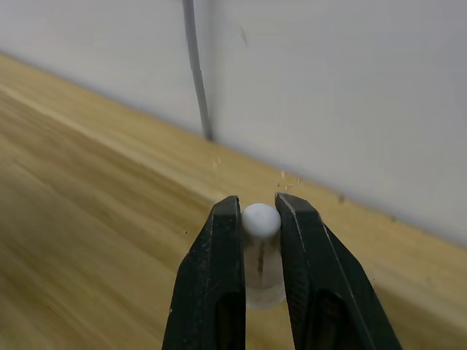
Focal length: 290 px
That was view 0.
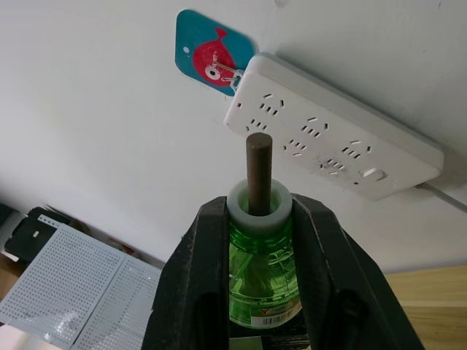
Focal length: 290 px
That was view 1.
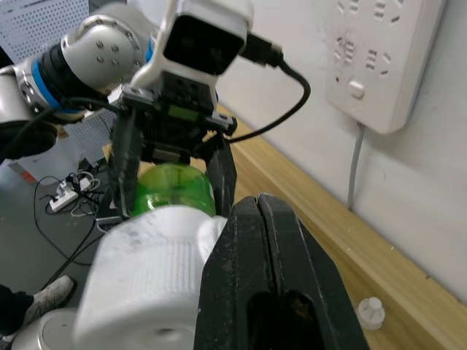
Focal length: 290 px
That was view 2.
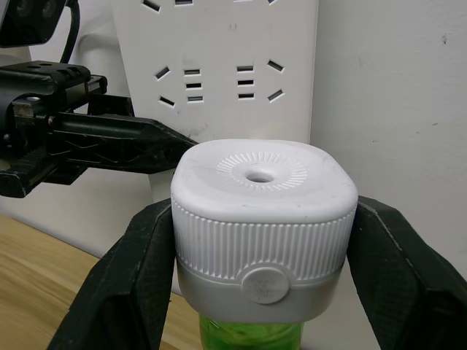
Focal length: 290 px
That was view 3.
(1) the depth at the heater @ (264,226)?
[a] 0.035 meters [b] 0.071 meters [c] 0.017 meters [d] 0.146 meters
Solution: b
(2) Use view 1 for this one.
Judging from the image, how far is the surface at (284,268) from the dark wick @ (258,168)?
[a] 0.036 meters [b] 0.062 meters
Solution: a
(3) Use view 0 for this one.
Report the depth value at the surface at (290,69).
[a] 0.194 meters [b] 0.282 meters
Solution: a
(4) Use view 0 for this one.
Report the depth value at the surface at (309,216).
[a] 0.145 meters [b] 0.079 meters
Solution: b
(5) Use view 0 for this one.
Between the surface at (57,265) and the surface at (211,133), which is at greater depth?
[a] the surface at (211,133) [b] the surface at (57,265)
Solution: a
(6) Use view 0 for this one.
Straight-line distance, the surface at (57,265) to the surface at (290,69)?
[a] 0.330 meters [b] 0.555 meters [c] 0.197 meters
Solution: c
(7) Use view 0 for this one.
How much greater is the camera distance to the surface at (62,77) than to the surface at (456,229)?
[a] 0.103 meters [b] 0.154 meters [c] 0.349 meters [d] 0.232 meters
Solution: b
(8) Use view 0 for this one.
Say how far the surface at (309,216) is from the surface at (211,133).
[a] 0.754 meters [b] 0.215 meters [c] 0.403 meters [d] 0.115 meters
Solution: b
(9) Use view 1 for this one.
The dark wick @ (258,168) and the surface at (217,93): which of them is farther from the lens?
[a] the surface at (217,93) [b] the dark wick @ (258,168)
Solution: a
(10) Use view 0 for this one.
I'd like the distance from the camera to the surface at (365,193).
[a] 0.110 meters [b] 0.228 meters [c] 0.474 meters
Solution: b
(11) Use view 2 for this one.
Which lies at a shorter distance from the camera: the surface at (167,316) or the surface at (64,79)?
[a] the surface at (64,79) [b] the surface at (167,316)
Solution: b
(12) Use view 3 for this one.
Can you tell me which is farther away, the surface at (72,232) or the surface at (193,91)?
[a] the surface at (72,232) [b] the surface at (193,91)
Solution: a
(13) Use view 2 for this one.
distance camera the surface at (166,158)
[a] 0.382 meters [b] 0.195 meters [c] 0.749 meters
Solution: b
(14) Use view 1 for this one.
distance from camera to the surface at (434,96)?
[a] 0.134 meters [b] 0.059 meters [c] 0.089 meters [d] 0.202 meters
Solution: d
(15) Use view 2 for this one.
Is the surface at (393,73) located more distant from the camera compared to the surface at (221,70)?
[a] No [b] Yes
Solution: b
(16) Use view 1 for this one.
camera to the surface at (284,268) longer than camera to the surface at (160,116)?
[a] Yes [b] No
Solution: b
